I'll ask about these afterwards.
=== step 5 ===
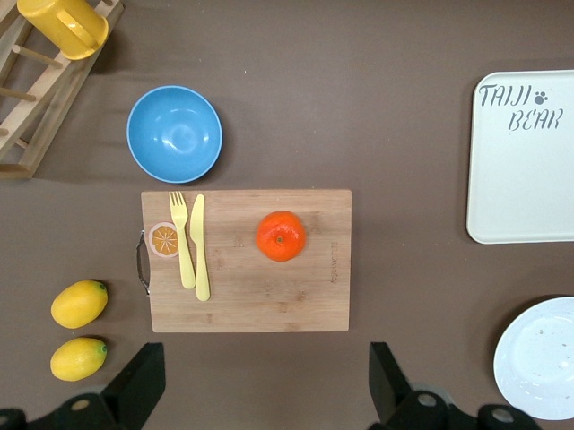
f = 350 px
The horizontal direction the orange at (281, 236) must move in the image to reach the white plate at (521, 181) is right.
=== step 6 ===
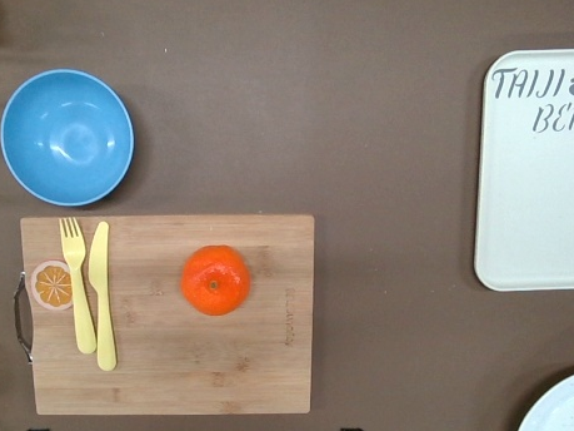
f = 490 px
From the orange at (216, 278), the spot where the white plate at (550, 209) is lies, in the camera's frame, 14.9 inches to the right, 3.0 inches up and 2.3 inches forward.
